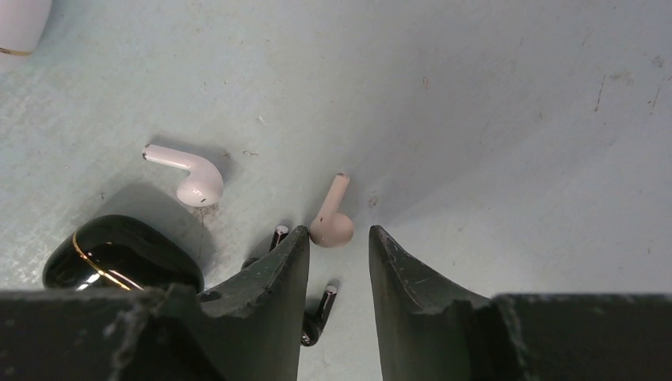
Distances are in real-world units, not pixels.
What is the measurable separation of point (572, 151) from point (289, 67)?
13.2 cm

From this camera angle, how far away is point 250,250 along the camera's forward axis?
0.497 ft

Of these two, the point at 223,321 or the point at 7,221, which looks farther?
the point at 7,221

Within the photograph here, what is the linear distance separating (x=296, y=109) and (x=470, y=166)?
0.260ft

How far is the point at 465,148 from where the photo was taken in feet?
0.48

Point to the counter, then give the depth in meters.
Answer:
(515, 119), 0.145 meters

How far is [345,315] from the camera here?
0.573 feet

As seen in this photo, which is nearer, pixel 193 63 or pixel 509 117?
pixel 193 63

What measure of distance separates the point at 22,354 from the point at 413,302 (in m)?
0.06

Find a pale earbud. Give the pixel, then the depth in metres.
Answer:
(330, 213), 0.146 metres

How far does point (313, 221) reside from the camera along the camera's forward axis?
149 millimetres

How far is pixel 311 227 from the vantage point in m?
0.15

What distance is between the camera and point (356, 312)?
0.17m

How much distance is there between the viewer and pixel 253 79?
0.12 m

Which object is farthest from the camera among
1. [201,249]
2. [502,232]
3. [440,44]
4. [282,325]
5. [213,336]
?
[502,232]

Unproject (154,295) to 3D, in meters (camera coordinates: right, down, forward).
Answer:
(-0.022, 0.012, 0.040)

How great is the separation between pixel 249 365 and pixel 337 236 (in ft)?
0.28

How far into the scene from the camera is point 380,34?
0.405 feet

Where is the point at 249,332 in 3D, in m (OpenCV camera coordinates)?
(-0.018, 0.028, 0.067)
